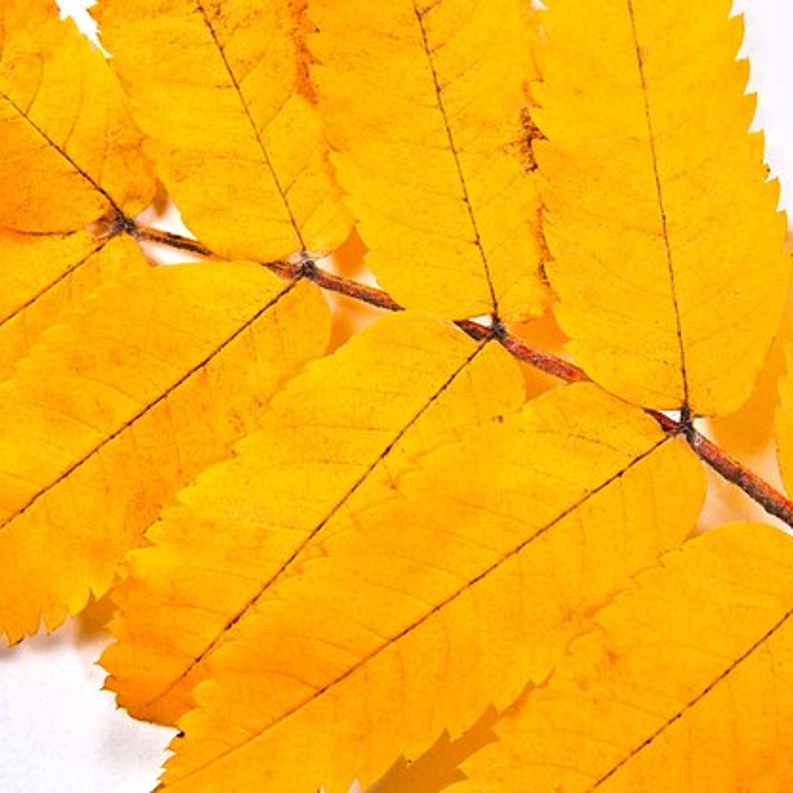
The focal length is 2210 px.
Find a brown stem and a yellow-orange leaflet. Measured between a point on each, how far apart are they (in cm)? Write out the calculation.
Brown stem: at (695, 442), depth ≈ 17.2 cm
Yellow-orange leaflet: at (438, 598), depth ≈ 16.6 cm
Gap in the image plane ≈ 2.3 cm
Depth gap = 17.2 - 16.6 = 0.6 cm
Distance = √(gap in the image plane² + depth gap²) = √(2.3² + 0.6²) = 2.4 cm
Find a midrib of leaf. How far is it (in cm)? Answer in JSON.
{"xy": [434, 607], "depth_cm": 16.6}
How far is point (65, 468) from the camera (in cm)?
17.2
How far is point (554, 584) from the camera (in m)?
0.17
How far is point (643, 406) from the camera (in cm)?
16.9
